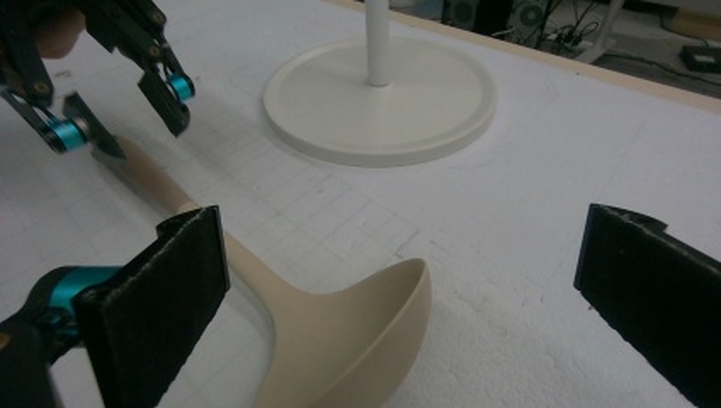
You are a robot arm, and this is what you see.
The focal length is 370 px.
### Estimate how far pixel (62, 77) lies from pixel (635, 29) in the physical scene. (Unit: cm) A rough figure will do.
256 cm.

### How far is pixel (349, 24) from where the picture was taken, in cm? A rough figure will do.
47 cm.

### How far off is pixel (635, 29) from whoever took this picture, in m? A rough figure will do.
2.00 m.

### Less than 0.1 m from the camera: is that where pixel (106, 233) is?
No.

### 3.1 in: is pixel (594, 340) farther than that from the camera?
Yes.

